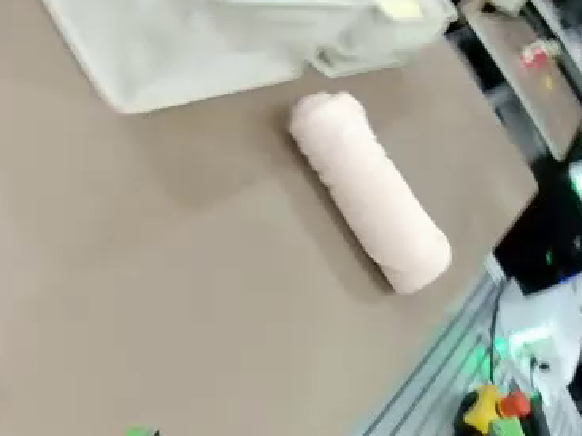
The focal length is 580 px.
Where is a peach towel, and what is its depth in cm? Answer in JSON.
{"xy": [389, 222], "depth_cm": 54.6}
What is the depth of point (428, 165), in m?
0.785
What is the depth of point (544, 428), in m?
0.922
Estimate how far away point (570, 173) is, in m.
1.854
